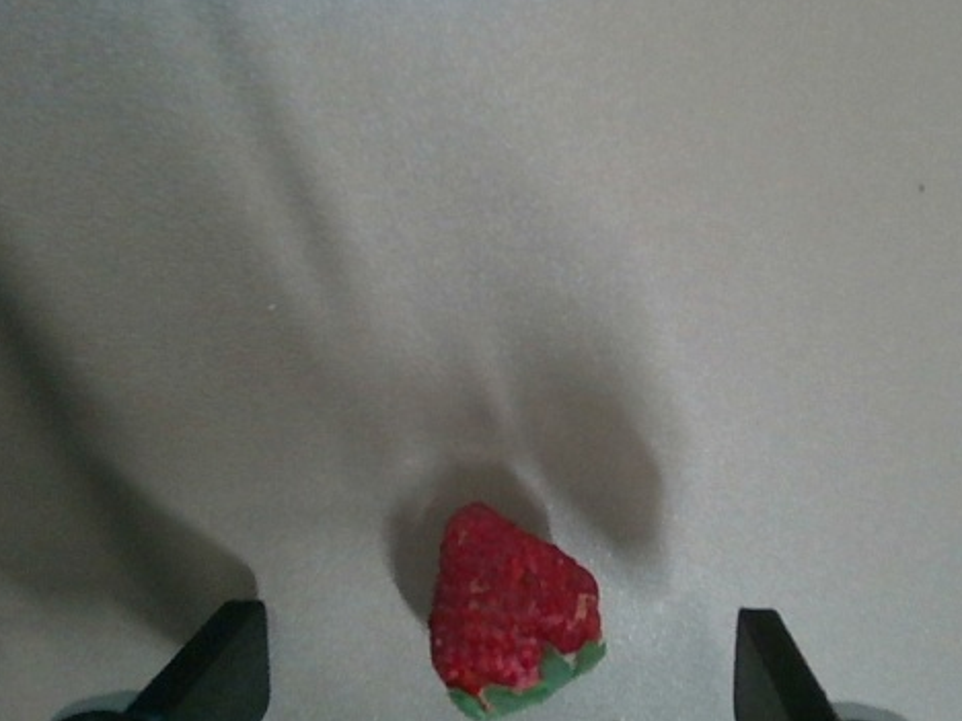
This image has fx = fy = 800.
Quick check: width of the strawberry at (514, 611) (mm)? 29 mm
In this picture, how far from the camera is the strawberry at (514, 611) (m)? 0.133 m
